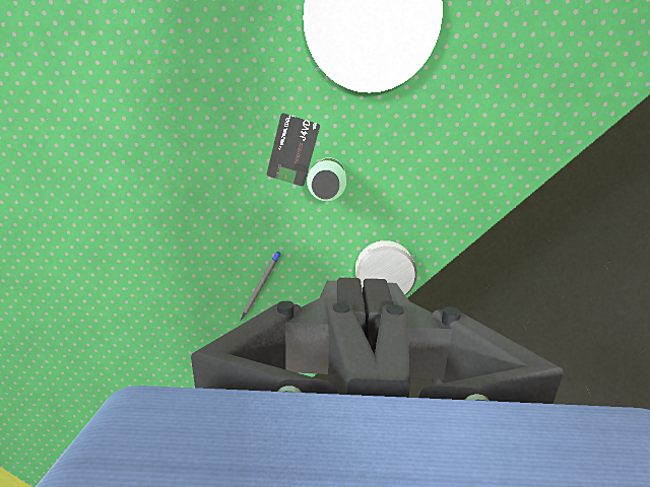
Question: Which object lies further away from the lens, the bottle at (x=327, y=180) or the card at (x=293, y=149)?
Answer: card

Question: Which object lies further away from the lens, the pen at (x=261, y=283) or the plate at (x=371, y=40)?
Answer: pen

Question: Which object lies further away from the lens, the can at (x=387, y=265) or point (x=569, y=354)?
Answer: point (x=569, y=354)

Question: Report the depth value at point (x=293, y=264). Use inches. Digits only.
Answer: 20.2

Question: Tell me if point (x=370, y=134) is nearer to the camera than 9 inches. Write 1 for yes and 0 for no.
Answer: 0

Question: Estimate depth: point (x=272, y=183). Use inches. Digits only.
Answer: 18.8

